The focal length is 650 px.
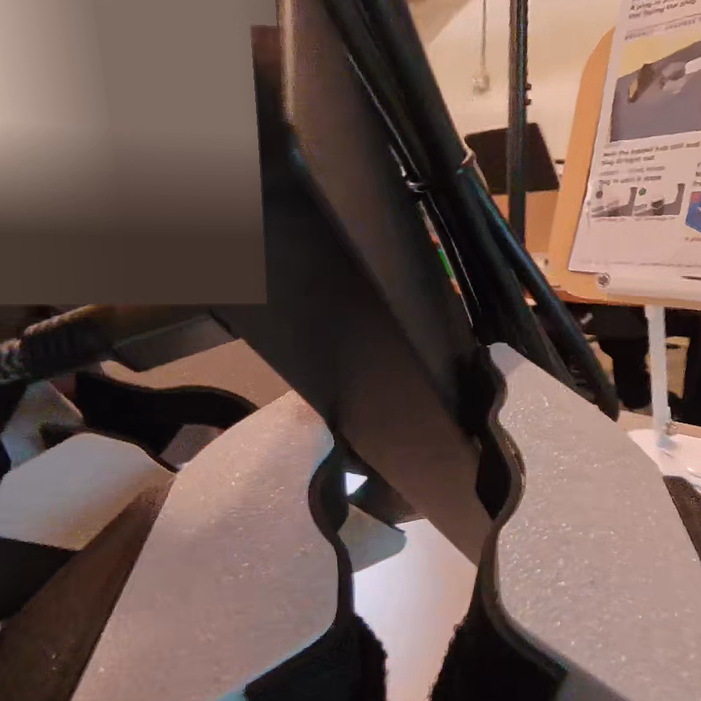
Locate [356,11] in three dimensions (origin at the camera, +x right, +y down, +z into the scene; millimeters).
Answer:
(1, -47, 97)

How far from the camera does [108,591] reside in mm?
77

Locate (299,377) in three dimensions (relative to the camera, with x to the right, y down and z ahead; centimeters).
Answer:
(-0.7, 0.5, 9.7)

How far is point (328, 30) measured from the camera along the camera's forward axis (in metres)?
0.089

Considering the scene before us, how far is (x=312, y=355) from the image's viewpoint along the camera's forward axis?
9.4 cm

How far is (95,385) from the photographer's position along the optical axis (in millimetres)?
162

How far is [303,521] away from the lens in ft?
0.281

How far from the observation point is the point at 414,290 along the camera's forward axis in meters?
0.100

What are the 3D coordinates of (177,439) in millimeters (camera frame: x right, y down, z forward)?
(-46, 25, 179)

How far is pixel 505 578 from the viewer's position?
0.245 feet

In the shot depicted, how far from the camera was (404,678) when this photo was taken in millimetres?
292

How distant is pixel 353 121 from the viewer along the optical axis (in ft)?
0.299
